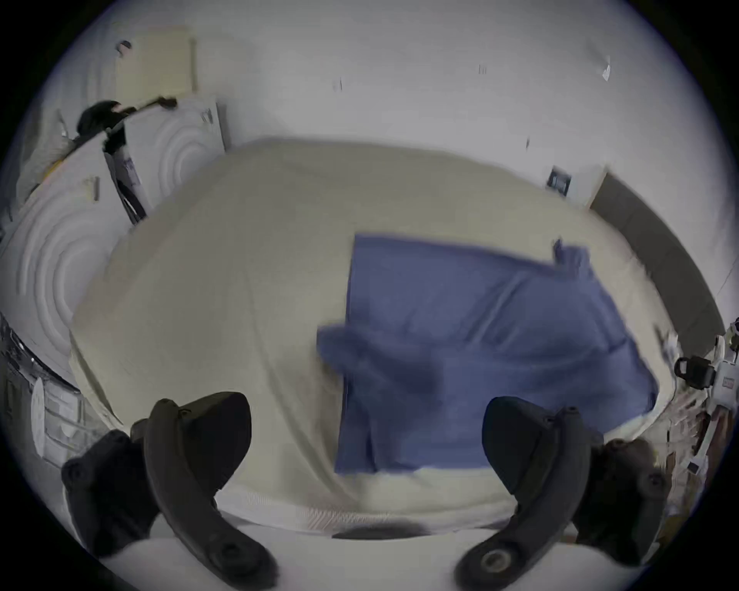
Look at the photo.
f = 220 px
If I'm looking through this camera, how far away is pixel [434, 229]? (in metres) Around 0.368 m.
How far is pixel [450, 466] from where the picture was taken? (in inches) Around 6.0 in.
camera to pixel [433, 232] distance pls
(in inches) Around 14.3 in.
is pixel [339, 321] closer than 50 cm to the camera Yes.
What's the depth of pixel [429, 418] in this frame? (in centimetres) Around 18.0 cm.
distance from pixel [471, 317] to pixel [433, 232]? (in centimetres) Around 17.8 cm.
